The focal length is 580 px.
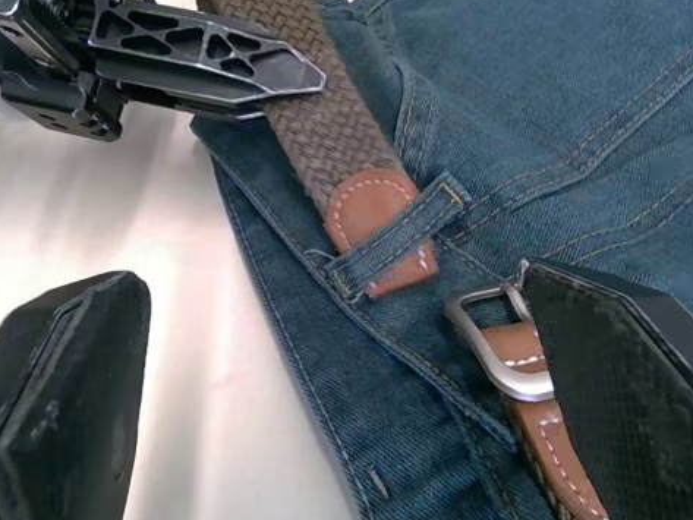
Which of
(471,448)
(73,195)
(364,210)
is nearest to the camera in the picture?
(471,448)

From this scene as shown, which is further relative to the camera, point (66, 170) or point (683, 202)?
point (66, 170)

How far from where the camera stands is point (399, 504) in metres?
0.15

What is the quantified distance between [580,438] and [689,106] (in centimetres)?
18.8

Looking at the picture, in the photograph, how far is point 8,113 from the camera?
0.19m

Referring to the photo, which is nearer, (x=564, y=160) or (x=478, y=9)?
(x=564, y=160)

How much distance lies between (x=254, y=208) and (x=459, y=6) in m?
0.15

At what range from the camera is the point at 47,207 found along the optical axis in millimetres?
258

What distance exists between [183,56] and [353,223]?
3.06 inches

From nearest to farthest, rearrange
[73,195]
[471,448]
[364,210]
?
[471,448] < [364,210] < [73,195]

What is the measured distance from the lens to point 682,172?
208 mm

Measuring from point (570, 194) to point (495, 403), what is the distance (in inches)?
3.55

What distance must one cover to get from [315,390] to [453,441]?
0.04 metres

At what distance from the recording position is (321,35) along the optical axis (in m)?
0.21

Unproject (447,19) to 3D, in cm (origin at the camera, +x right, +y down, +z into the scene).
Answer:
(4.8, -11.6, 27.9)

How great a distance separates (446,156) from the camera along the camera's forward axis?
0.740ft

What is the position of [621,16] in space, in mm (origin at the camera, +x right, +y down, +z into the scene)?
(122, -108, 260)

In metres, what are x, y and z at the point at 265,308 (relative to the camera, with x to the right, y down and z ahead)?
(-0.027, 0.016, 0.193)

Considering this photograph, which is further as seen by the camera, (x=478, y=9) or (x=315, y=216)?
(x=478, y=9)

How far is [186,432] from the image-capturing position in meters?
0.18

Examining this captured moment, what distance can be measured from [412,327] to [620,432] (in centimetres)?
10.3

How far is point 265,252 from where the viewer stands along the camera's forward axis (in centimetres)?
20.1

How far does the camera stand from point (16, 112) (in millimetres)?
193
